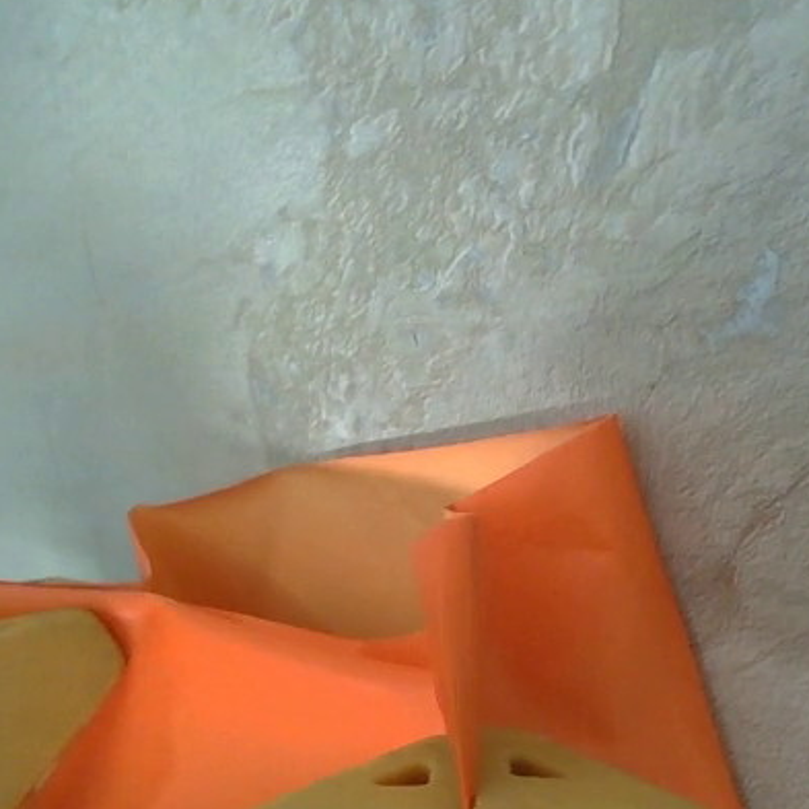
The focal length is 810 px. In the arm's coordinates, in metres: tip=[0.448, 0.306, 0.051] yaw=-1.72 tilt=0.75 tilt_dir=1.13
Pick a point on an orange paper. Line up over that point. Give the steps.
Orange paper: pixel (338, 612)
Going straight down, the gripper lands at: (549, 716)
Offset right in the picture ≈ -0.060 m
Offset up in the picture ≈ -0.008 m (as if seen from straight overhead; perspective puts the point's pixel above the landing spot)
Picture right, in the arm's axes = (cos(yaw), sin(yaw)) = (cos(-1.72), sin(-1.72)) = (-0.149, -0.989)
Picture up, in the arm's axes = (-sin(yaw), cos(yaw)) = (0.989, -0.149)
Move = offset right * picture right + offset up * picture up = -0.060 * (-0.149, -0.989) + (-0.008) * (0.989, -0.149) = (0.001, 0.061) m
Goal = tip + move = (0.448, 0.306) + (0.001, 0.061) = (0.449, 0.367) m
Length of the move = sqrt(0.001^2 + 0.061^2) = 0.061 m
Already lined up (within 0.02 m)? 0.061 >= 0.02, so no
